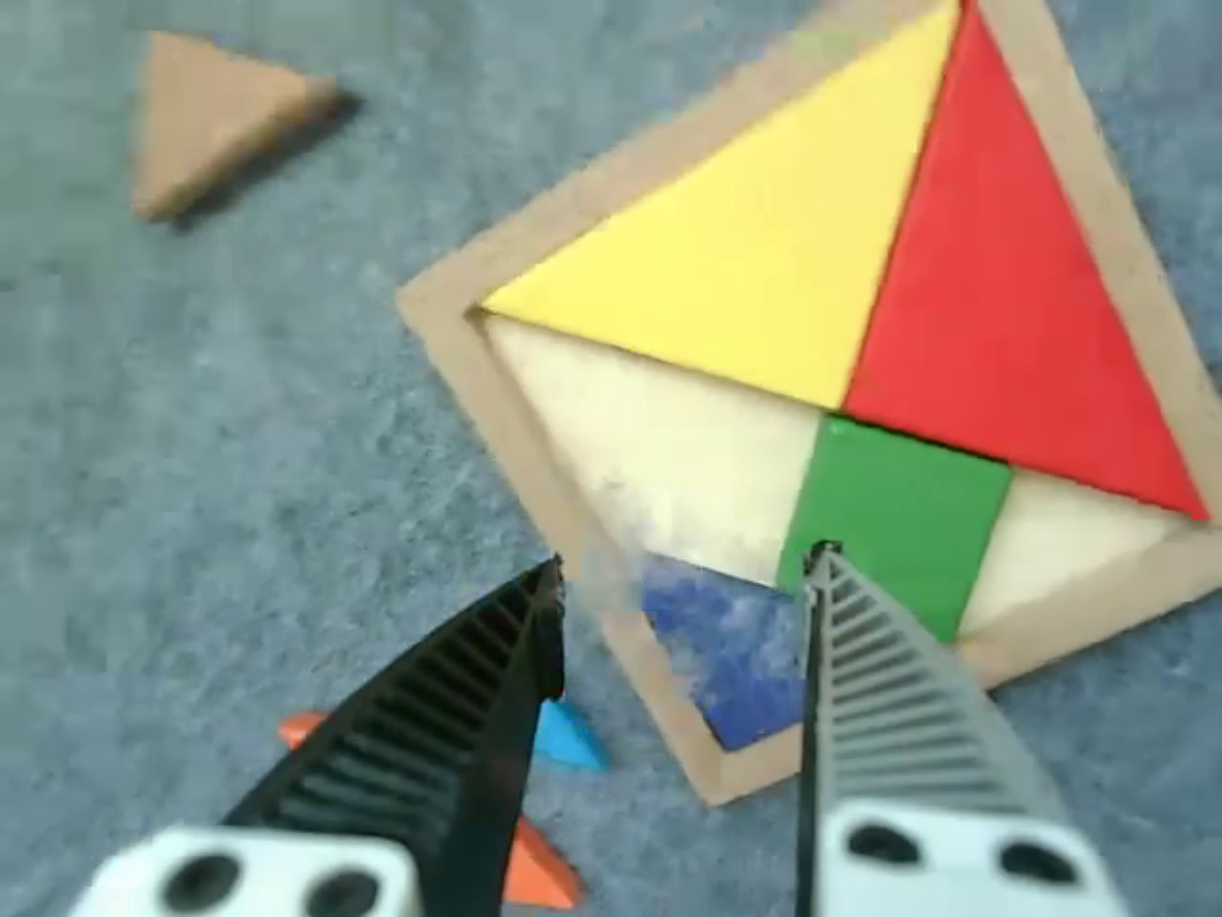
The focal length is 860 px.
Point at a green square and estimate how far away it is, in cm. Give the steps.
Pixel: (898, 516)
Endpoints: (798, 497), (984, 554)
Size in pixels = sqrt((984 - 798)**2 + (554 - 497)**2) = 195 px
Real size ~ 3.6 cm
Depth = focal length * real size / size in pixels = 860 * 3.6 / 195 = 15.9 cm
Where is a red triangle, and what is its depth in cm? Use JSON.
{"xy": [993, 325], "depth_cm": 15.2}
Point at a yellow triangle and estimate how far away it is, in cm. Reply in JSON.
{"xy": [736, 249], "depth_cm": 15.3}
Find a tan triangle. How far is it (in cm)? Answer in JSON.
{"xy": [210, 115], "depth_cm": 15.8}
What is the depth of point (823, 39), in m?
0.144
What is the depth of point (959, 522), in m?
0.161
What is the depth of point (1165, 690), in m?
0.174
